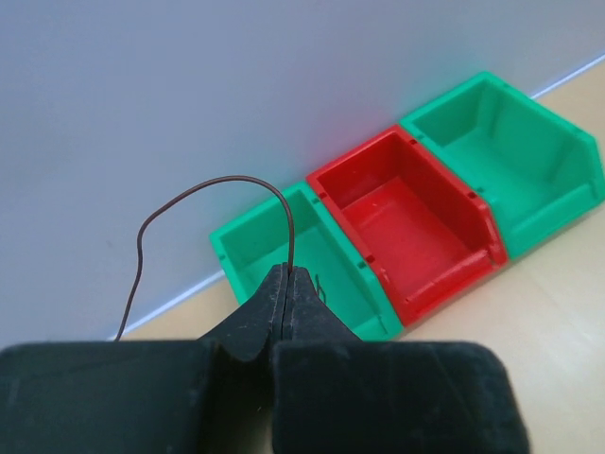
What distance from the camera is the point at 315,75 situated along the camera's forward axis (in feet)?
1.04

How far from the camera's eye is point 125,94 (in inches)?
10.22

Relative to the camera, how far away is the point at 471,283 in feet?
1.13

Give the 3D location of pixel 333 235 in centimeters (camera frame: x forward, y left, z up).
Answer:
(35.6, -2.7, -0.3)

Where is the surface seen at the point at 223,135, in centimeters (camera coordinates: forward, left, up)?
(32.2, 7.1, 8.4)

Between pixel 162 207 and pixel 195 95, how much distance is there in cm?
11.7

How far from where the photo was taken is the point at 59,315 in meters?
0.39

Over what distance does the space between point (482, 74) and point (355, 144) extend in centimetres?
16.2

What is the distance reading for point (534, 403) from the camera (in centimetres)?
31.5

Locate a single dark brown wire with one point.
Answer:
[206,183]

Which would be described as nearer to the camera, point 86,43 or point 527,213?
point 86,43

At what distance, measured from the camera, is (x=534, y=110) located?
372 millimetres

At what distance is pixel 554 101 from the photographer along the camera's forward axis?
466 mm

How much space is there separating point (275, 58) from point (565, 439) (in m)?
0.39

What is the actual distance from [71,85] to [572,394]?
453 mm

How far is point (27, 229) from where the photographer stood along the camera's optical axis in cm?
30.3

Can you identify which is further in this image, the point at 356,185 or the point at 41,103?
the point at 356,185

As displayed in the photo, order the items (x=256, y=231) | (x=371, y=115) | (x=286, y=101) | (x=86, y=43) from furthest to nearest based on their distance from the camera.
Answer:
(x=256, y=231) > (x=371, y=115) > (x=286, y=101) > (x=86, y=43)
